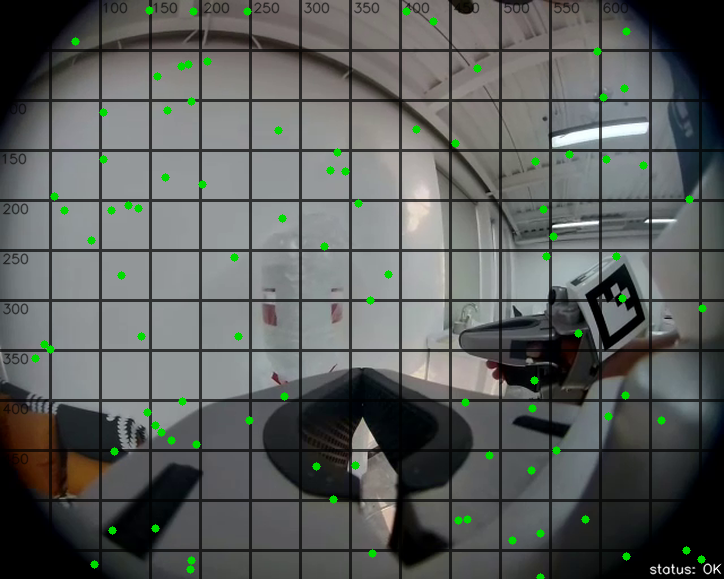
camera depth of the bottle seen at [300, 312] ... 42cm.
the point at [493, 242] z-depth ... 262cm.
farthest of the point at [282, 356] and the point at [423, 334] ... The point at [423, 334].
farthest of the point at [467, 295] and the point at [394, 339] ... The point at [467, 295].
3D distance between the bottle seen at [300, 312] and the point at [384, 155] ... 110cm.
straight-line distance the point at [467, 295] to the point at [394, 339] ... 150cm.
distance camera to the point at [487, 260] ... 227cm.
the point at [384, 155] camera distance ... 94cm.
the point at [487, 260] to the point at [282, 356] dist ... 292cm.
